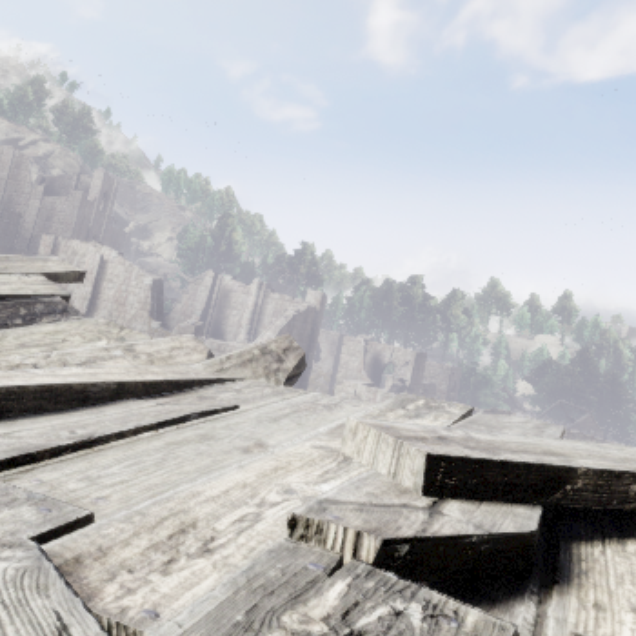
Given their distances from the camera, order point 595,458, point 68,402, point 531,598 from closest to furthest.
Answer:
point 531,598 < point 595,458 < point 68,402

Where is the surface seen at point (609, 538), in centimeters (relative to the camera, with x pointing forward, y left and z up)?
(242, -105, -78)

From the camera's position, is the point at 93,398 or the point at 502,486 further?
the point at 93,398

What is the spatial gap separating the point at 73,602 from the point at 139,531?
514mm

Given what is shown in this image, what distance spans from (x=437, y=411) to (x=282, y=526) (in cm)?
266

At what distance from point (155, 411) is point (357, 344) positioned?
1942 inches

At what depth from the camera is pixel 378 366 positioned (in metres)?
57.3

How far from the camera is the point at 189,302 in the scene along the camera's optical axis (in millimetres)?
50002

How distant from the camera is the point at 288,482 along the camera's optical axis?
243 centimetres

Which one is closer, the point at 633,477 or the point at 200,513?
the point at 200,513

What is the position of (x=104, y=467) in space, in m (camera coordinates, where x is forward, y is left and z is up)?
(2.40, 0.88, -0.60)

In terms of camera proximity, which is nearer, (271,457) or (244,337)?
(271,457)

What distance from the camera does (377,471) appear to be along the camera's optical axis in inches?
89.5

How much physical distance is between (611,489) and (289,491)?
3.90 ft

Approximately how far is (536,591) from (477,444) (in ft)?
2.02

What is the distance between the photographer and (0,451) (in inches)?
89.1

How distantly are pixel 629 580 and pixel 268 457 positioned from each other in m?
1.40

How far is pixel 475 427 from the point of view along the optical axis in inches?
153

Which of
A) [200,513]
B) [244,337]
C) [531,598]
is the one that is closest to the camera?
[531,598]

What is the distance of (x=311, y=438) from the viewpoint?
325cm

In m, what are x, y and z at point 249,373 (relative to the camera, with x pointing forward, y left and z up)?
(5.14, 0.62, -0.46)

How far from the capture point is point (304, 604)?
127 cm

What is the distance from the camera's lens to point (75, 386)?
3.26 metres
